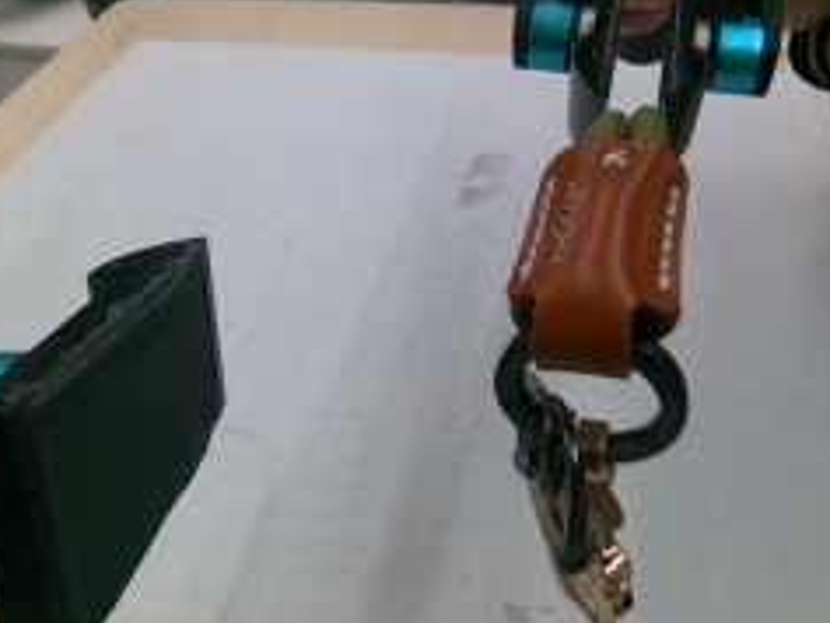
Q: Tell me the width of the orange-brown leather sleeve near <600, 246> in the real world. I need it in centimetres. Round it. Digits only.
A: 2
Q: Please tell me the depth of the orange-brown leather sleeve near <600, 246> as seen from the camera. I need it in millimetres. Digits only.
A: 102
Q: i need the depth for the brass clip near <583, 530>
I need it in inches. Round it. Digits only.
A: 4
